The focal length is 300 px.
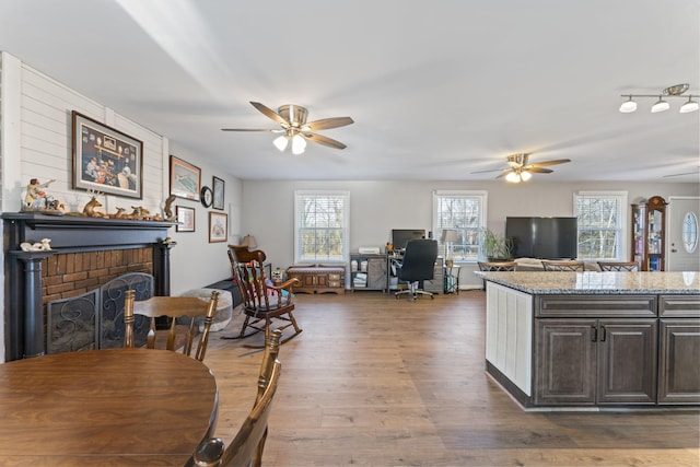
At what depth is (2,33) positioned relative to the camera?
5.77 ft

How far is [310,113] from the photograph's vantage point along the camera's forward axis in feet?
9.33

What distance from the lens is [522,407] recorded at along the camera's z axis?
6.93ft

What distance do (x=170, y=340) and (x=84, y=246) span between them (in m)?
1.65

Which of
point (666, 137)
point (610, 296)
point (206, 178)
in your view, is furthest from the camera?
point (206, 178)

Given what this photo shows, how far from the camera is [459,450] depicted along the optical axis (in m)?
1.72

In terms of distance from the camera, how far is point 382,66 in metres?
2.07

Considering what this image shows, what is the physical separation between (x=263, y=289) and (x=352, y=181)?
3.83 metres

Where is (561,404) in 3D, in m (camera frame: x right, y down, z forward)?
(1.47, 1.18, 2.06)

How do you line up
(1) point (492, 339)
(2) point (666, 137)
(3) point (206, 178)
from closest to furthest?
1. (1) point (492, 339)
2. (2) point (666, 137)
3. (3) point (206, 178)

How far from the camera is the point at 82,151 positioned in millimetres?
2527

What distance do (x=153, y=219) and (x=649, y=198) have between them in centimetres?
918

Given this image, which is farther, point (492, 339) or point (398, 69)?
point (492, 339)

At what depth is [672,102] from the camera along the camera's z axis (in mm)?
2584

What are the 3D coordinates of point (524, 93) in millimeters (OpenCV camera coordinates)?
(1448, -1162, 2459)

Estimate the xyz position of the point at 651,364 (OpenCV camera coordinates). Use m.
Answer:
(2.08, 0.91, 2.04)

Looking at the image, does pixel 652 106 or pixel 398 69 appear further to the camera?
pixel 652 106

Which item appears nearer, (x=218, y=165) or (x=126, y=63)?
(x=126, y=63)

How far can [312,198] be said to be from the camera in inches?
256

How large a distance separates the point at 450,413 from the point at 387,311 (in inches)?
104

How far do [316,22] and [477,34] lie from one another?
3.08ft

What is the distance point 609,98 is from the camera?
8.29 ft

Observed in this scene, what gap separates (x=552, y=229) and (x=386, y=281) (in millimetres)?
3609
